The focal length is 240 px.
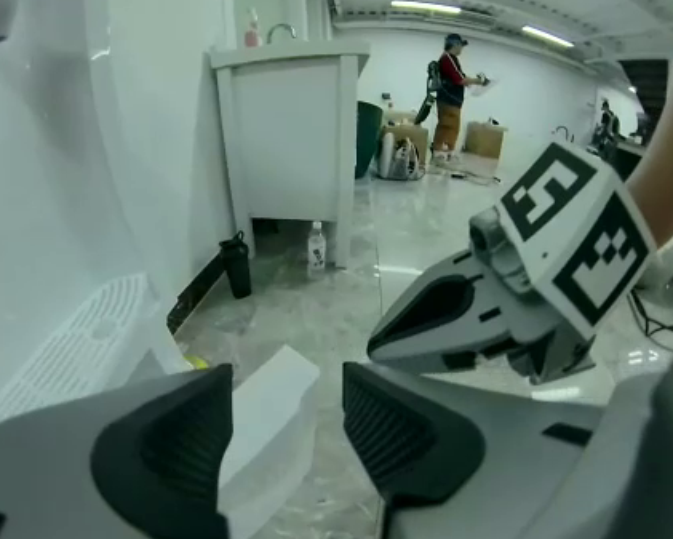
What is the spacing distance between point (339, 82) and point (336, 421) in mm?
924

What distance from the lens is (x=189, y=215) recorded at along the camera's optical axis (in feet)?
2.088

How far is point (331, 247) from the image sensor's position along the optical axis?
40.47 inches

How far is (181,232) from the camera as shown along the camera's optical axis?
24.20 inches

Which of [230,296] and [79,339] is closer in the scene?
[79,339]

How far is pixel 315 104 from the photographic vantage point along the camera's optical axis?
66.9 centimetres

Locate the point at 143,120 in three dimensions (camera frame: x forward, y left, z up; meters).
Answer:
(0.382, 0.439, 0.347)

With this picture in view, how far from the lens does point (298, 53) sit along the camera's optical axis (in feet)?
1.832

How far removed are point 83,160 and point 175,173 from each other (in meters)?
0.553

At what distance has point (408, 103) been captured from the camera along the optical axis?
4.186 metres

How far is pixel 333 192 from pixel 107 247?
782 mm

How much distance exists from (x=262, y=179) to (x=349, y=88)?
437 mm

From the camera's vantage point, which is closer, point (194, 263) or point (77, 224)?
point (77, 224)

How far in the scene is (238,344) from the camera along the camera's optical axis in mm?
646

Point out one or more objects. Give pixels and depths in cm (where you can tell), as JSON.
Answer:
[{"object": "person", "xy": [453, 91], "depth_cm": 264.2}, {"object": "door", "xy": [270, 437]}]

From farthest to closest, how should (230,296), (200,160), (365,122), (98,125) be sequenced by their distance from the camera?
(365,122) → (230,296) → (200,160) → (98,125)

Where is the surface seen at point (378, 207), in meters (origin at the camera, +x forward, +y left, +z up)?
(1.618, -0.289, 0.418)

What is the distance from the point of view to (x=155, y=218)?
0.501 meters
